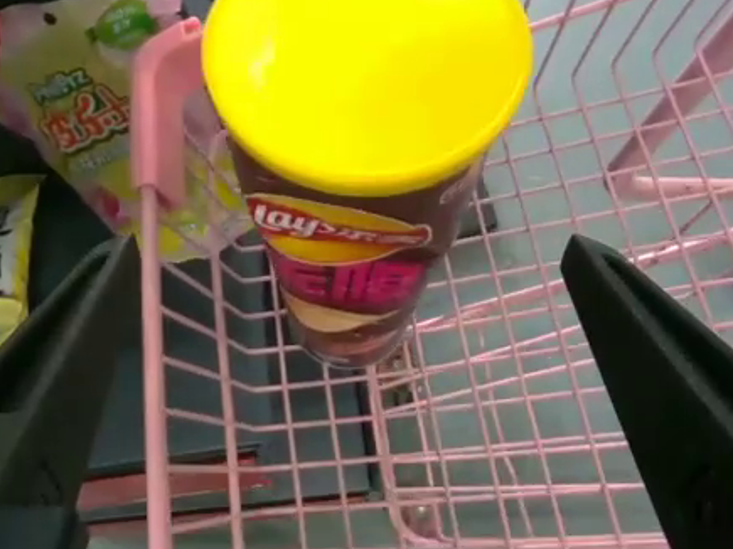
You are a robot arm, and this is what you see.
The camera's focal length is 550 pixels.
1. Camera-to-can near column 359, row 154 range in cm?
10.7
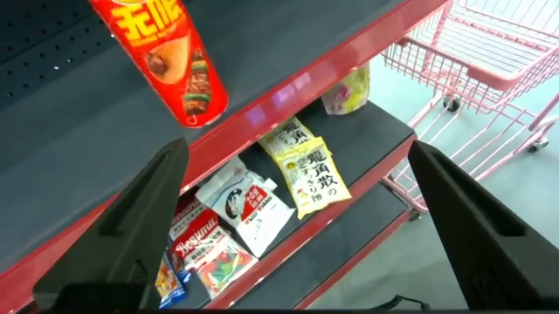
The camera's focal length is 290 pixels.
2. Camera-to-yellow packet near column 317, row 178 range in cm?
70.1
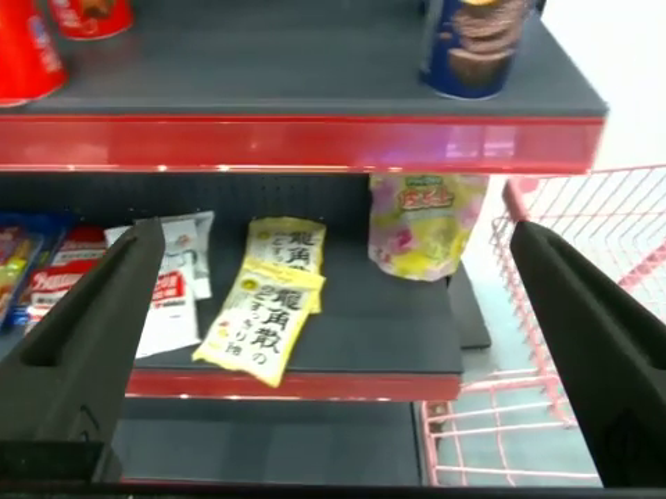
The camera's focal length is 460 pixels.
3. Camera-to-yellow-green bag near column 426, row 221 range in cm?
69.9
